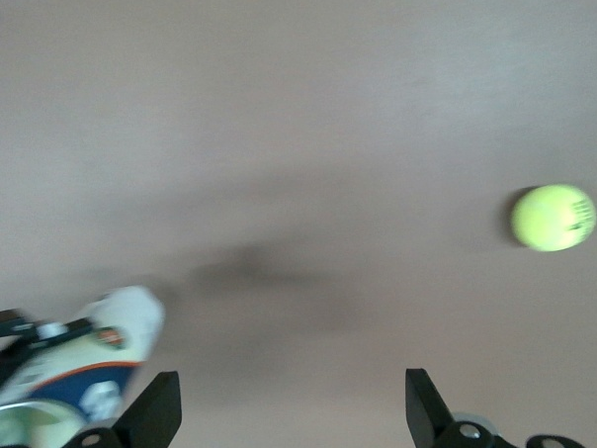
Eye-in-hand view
In image space, the end effector points at the ball at (x=554, y=218) after moving up.
Looking down the gripper's axis, the fingertips are behind the can at (x=88, y=363) by 119 millimetres.
Looking down the gripper's axis, the fingertips are behind the ball at (x=554, y=218) by 217 millimetres.
Aligning the TCP with the ball at (x=554, y=218) requires a shift to the right.
